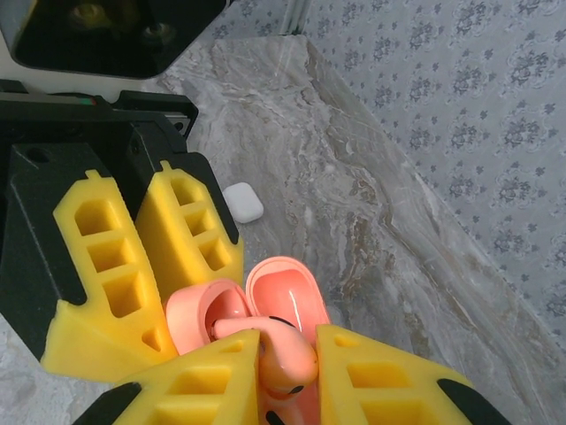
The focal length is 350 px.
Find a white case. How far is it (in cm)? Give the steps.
Location: (241, 202)
Endpoints: (236, 184), (252, 221)
Span in pixels = √((252 − 236)² + (221 − 184)²) = 40 px
Real span ≈ 5.7 cm
Distance = focal length × real span ÷ span in pixels = 350 × 5.7 ÷ 40 = 49.9 cm
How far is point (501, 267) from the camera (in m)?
0.568
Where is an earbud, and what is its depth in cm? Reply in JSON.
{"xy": [284, 350], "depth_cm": 8.4}
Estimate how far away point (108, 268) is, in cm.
10.0
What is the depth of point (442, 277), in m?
0.521
